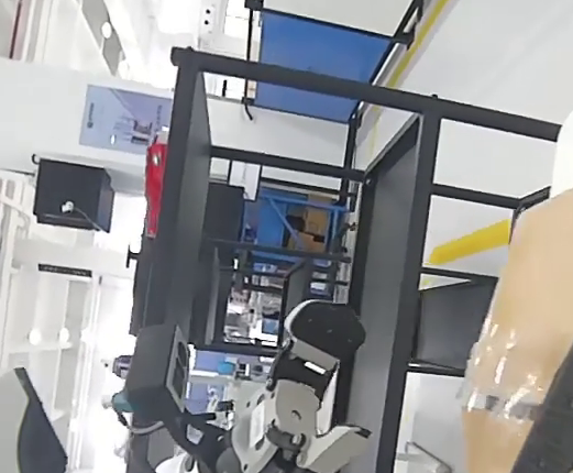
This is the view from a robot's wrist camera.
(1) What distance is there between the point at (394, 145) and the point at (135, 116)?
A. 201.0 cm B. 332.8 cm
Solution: B. 332.8 cm
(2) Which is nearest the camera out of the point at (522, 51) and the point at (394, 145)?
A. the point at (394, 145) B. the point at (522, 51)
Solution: A. the point at (394, 145)
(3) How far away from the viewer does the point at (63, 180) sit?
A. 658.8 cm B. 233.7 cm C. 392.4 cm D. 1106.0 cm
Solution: C. 392.4 cm
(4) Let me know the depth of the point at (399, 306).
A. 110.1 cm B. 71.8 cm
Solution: B. 71.8 cm
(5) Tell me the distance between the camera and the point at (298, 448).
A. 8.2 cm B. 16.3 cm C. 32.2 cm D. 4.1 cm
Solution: C. 32.2 cm
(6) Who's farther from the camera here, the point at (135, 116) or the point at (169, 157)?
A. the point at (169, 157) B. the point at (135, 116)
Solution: B. the point at (135, 116)
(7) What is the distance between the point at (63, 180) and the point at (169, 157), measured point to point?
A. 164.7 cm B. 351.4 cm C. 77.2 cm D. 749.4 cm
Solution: B. 351.4 cm
